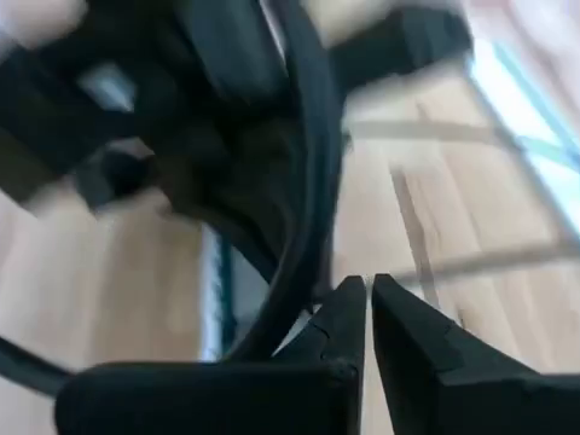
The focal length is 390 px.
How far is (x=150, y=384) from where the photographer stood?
37mm

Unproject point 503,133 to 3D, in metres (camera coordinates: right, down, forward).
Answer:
(0.156, -0.062, 0.273)

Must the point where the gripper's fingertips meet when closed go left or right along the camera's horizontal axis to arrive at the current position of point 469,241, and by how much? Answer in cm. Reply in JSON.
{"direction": "right", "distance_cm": 8.5}

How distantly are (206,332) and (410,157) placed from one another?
0.547ft

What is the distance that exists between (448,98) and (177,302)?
0.785 feet

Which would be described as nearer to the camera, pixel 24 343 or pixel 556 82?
pixel 24 343

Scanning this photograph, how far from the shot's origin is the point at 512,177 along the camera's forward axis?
0.251 m

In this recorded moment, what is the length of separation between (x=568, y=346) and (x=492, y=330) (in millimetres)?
42

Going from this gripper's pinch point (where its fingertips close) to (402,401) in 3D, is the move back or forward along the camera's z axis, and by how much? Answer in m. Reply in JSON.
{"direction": "back", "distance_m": 0.033}

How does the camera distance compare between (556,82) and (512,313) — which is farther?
(556,82)

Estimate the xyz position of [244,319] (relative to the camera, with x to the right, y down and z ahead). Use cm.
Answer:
(-2.2, 5.1, 19.7)

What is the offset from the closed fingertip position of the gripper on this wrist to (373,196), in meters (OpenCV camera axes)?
(0.031, -0.032, 0.132)

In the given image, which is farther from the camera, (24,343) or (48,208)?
(48,208)

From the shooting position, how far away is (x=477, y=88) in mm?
298

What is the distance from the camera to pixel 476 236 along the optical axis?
0.742ft

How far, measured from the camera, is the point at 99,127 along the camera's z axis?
4.59 inches

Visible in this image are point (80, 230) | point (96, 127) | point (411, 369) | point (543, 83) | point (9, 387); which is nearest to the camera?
point (411, 369)

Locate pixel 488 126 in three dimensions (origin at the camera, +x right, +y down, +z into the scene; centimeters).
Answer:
(14.7, -6.8, 27.6)

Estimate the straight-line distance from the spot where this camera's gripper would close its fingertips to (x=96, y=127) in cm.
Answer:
8.8

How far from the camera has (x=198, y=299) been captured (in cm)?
20.3

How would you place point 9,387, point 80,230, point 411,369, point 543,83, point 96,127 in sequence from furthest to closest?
point 543,83 → point 80,230 → point 9,387 → point 96,127 → point 411,369

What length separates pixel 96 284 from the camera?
206 mm

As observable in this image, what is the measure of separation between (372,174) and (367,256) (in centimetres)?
5.9

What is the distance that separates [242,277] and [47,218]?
11.2 cm

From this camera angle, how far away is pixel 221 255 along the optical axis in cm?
21.6

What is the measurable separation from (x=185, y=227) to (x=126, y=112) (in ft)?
0.368

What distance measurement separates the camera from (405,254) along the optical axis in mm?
218
